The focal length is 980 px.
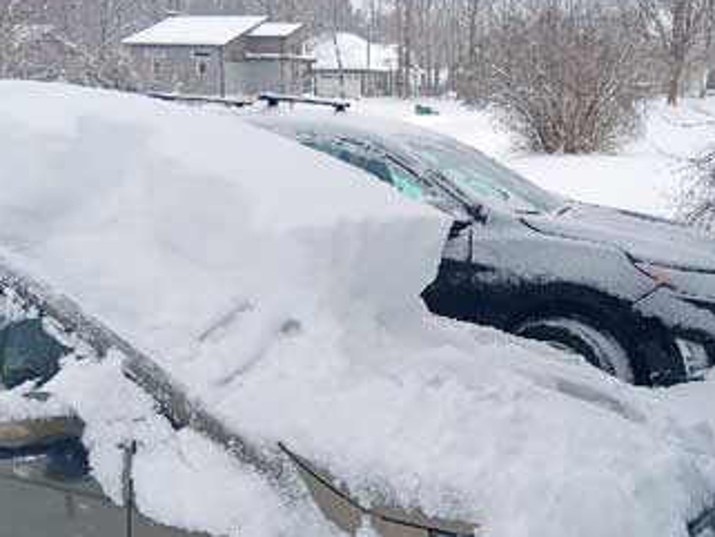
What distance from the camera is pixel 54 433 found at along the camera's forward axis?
105 inches

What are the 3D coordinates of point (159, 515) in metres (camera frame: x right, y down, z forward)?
(-0.54, 0.67, 2.65)

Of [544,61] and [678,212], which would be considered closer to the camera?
[678,212]

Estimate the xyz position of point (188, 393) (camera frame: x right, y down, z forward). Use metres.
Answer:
(-0.47, 0.35, 2.75)

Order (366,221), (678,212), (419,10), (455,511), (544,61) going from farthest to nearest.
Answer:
(419,10)
(544,61)
(678,212)
(366,221)
(455,511)

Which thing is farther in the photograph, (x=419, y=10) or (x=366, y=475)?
(x=419, y=10)

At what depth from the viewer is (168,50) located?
6022 cm

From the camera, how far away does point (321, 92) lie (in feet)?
216

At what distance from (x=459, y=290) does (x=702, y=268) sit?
56.6 inches

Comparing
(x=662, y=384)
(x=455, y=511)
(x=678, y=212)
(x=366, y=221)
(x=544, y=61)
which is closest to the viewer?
(x=455, y=511)

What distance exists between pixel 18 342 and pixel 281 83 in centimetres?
5913

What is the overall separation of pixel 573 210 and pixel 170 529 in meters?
4.59

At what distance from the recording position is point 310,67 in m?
64.1

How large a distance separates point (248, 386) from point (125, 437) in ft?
1.19

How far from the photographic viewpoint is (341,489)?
258 cm

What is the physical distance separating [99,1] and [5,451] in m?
73.9

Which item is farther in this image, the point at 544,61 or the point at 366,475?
the point at 544,61

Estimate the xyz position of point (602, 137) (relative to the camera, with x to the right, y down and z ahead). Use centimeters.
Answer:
(587, -314, 2349)

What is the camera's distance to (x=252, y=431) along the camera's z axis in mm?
2678

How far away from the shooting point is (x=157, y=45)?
59.9 meters

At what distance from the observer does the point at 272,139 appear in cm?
404

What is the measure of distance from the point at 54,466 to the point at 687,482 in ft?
6.06

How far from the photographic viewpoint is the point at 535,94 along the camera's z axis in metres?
23.7
